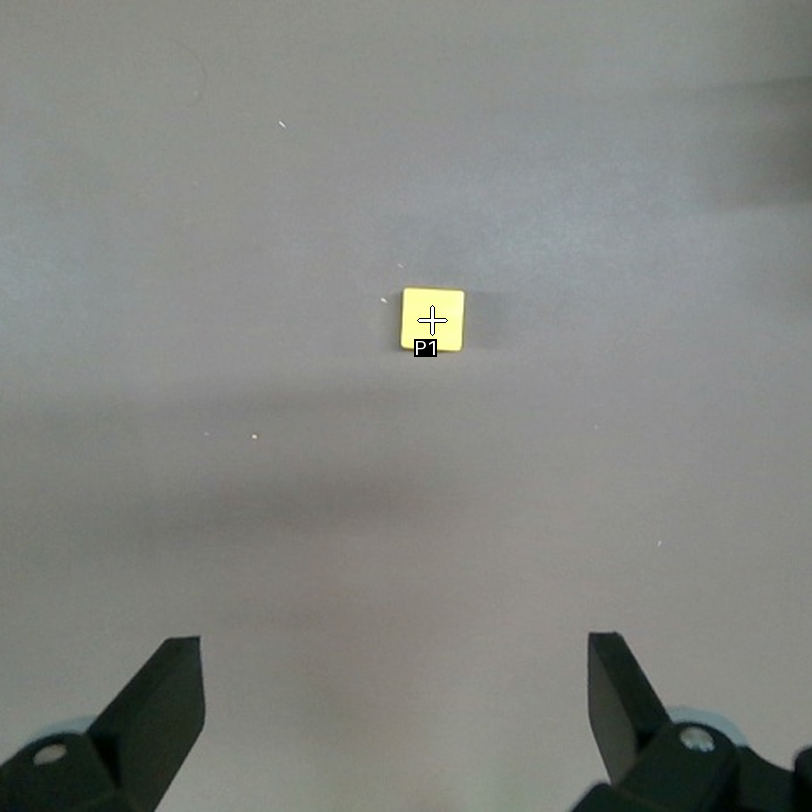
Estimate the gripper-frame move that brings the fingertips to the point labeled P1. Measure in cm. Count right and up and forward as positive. 0.9, 8.8, 38.7
